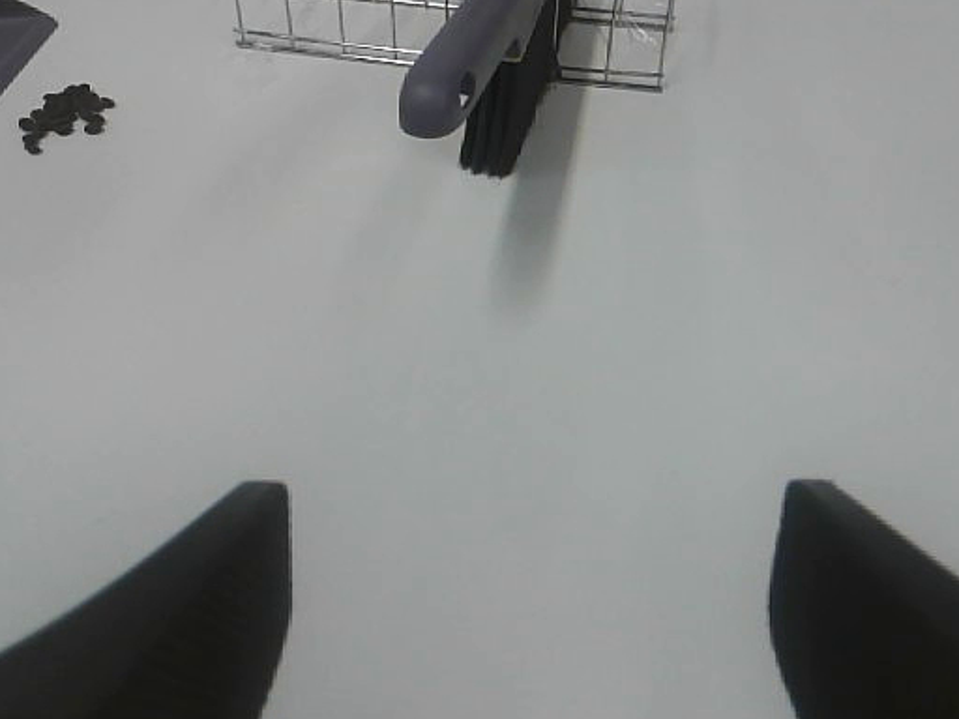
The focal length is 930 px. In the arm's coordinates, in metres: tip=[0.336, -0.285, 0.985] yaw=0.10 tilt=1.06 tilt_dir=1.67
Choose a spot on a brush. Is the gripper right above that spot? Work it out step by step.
Brush: at (486, 27)
Spot straight below the gripper: below the image
Offset right in the image ≈ -0.015 m
Offset up in the image ≈ 0.333 m
Image right, in the arm's axes = (cos(yaw), sin(yaw)) = (cos(0.10), sin(0.10)) = (0.995, 0.100)
Image up, in the arm's axes = (-sin(yaw), cos(yaw)) = (-0.100, 0.995)
Move = offset right × image right + offset up × image up = -0.015 × (0.995, 0.100) + 0.333 × (-0.100, 0.995) = (-0.048, 0.330) m
Goal = tip + move = (0.336, -0.285) + (-0.048, 0.330) = (0.288, 0.045) m
Distance to move = √((-0.048)² + 0.330²) = 0.333 m
Lined up (within 0.02 m)? 0.333 ≥ 0.02, so no
